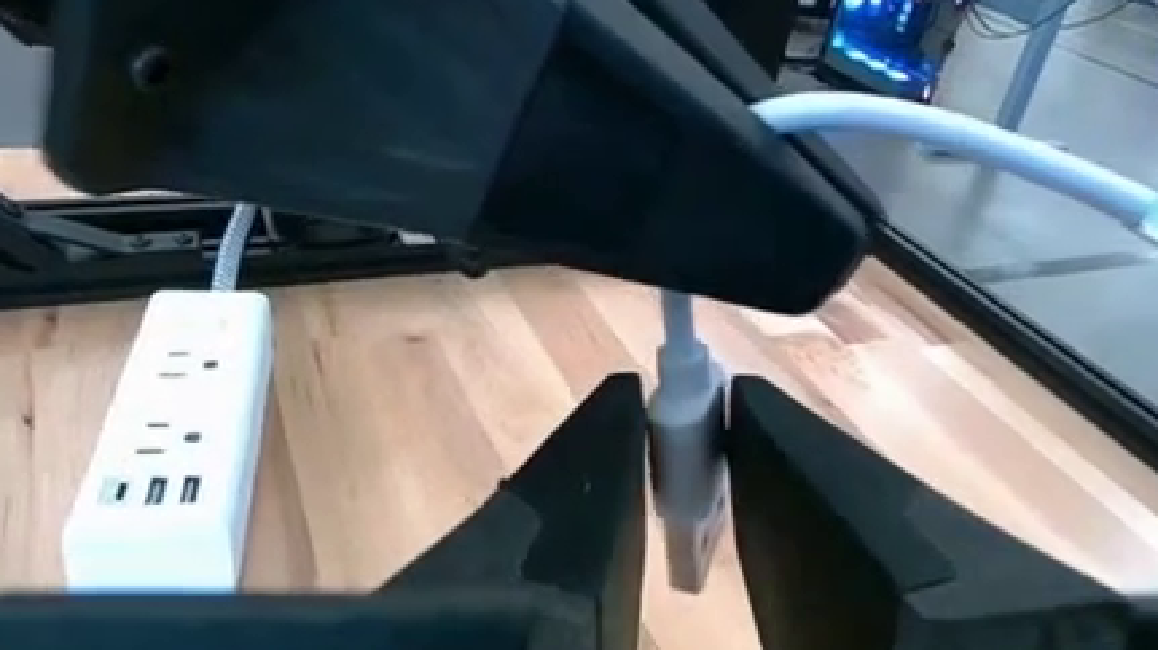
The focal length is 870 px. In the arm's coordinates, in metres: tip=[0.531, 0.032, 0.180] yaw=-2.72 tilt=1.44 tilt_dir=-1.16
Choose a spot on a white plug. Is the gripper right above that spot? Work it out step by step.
White plug: pixel (686, 490)
Where the gripper would land: (692, 408)
Error right in the picture ~ -0.002 m
Error up in the picture ~ -0.011 m
Picture right, in the arm's axes = (cos(yaw), sin(yaw)) = (cos(-2.72), sin(-2.72)) = (-0.912, -0.409)
Picture up, in the arm's axes = (-sin(yaw), cos(yaw)) = (0.409, -0.912)
Move = error right * picture right + error up * picture up = -0.002 * (-0.912, -0.409) + (-0.011) * (0.409, -0.912) = (-0.003, 0.011) m
Goal = tip + move = (0.531, 0.032) + (-0.003, 0.011) = (0.528, 0.043) m
Length of the move = sqrt((-0.003)**2 + 0.011**2) = 0.011 m
Lined up (within 0.02 m)? 0.011 < 0.02, so yes
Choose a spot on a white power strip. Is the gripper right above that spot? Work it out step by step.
White power strip: pixel (170, 444)
Where the gripper would land: (692, 408)
Error right in the picture ~ -0.144 m
Error up in the picture ~ 0.143 m (measured in the arm's xy plane; from this camera angle, the point appears below the landing spot)
Picture right, in the arm's axes = (cos(yaw), sin(yaw)) = (cos(-2.72), sin(-2.72)) = (-0.912, -0.409)
Picture up, in the arm's axes = (-sin(yaw), cos(yaw)) = (0.409, -0.912)
Move = error right * picture right + error up * picture up = -0.144 * (-0.912, -0.409) + 0.143 * (0.409, -0.912) = (0.190, -0.072) m
Goal = tip + move = (0.531, 0.032) + (0.190, -0.072) = (0.721, -0.040) m
Length of the move = sqrt(0.190**2 + (-0.072)**2) = 0.203 m
Lined up (within 0.02 m)? 0.203 >= 0.02, so no
